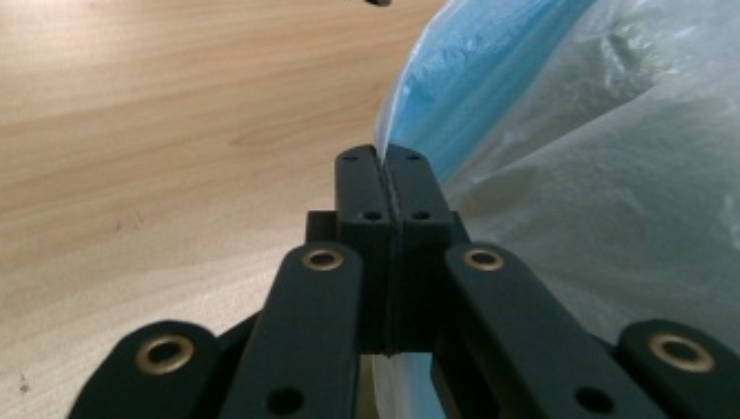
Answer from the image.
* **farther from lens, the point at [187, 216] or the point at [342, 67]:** The point at [342, 67]
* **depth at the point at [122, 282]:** 218 mm
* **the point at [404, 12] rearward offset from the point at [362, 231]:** 383 mm
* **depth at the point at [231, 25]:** 349 mm
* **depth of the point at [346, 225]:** 86 mm
